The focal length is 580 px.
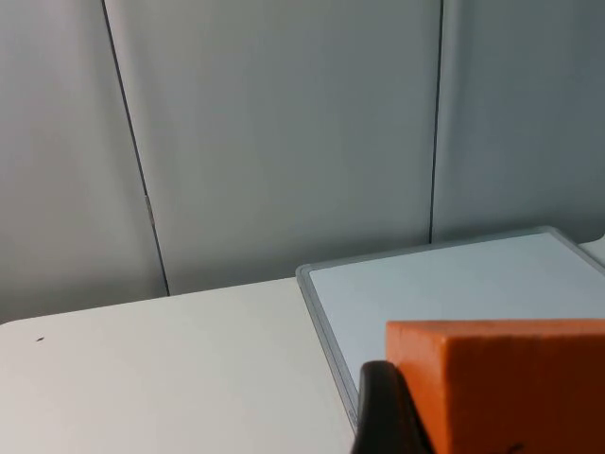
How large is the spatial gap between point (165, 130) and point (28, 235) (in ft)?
0.786

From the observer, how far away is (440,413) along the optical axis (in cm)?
9.5

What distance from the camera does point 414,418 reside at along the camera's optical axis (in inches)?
3.67

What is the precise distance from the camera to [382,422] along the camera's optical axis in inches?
3.48

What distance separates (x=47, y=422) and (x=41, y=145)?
33.6 cm

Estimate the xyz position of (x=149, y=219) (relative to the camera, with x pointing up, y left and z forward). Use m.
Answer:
(0.024, 0.215, 0.802)

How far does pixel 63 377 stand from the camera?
0.672 meters

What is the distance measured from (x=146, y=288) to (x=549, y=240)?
594 millimetres

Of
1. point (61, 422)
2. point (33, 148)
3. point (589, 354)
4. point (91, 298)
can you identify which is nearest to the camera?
point (589, 354)

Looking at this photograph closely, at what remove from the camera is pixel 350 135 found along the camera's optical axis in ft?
2.577

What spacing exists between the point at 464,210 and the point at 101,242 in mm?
527

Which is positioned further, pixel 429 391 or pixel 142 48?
pixel 142 48

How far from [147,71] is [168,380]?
0.367m

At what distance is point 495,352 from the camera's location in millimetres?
94

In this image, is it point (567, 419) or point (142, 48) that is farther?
point (142, 48)

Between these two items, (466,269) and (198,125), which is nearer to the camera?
(198,125)

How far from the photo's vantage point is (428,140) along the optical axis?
80.7cm

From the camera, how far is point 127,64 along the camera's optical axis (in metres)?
0.698

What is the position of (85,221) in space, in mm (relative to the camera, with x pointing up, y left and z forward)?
(21, 298, 789)

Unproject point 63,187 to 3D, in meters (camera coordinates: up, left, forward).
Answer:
(0.065, 0.316, 0.761)

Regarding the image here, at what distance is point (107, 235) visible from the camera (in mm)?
804

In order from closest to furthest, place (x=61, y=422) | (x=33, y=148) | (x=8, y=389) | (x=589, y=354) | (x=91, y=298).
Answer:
(x=589, y=354)
(x=61, y=422)
(x=8, y=389)
(x=33, y=148)
(x=91, y=298)

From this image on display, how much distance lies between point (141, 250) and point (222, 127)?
8.47 inches
